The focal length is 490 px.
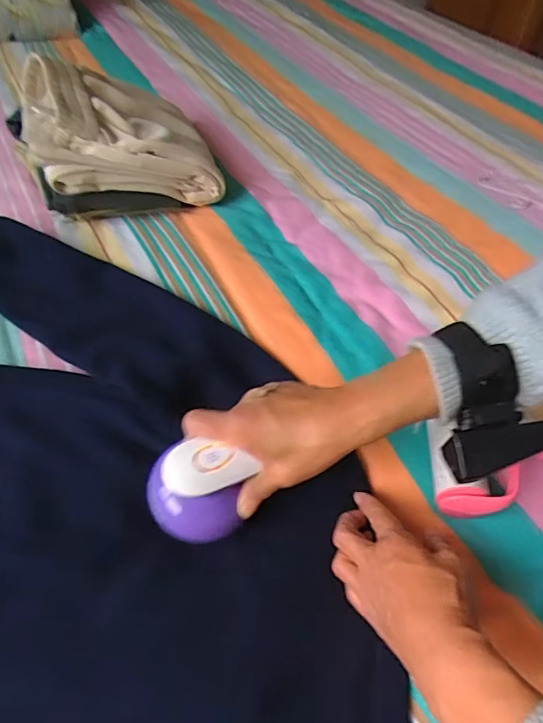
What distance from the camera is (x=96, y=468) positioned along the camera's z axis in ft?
1.320

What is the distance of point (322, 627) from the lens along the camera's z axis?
34.6cm

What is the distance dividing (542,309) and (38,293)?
46.4 cm

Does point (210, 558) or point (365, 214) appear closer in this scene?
point (210, 558)

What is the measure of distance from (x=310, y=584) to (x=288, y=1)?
1318 millimetres

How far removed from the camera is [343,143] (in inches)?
31.19

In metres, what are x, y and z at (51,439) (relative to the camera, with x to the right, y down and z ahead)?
(-0.182, 0.064, 0.408)

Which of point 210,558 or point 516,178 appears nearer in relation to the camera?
point 210,558

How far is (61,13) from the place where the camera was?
98.1cm

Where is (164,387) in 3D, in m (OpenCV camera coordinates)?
(-0.094, 0.023, 0.434)

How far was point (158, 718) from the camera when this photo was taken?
0.996ft

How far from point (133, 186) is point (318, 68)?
0.577m

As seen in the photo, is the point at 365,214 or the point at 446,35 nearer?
the point at 365,214

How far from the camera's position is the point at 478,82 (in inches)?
39.06

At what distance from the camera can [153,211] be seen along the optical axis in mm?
658

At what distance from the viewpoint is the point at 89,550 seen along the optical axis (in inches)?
14.43

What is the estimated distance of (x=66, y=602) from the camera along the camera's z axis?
342mm

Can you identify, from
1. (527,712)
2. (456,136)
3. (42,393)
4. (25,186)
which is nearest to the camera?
(527,712)

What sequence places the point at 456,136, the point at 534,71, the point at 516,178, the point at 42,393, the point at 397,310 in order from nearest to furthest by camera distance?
the point at 42,393, the point at 397,310, the point at 516,178, the point at 456,136, the point at 534,71

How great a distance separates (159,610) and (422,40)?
124.4cm

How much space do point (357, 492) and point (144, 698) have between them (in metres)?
0.210

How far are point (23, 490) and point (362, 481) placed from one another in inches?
10.78

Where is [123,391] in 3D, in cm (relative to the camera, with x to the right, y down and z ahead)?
(-12.8, 2.6, 42.6)
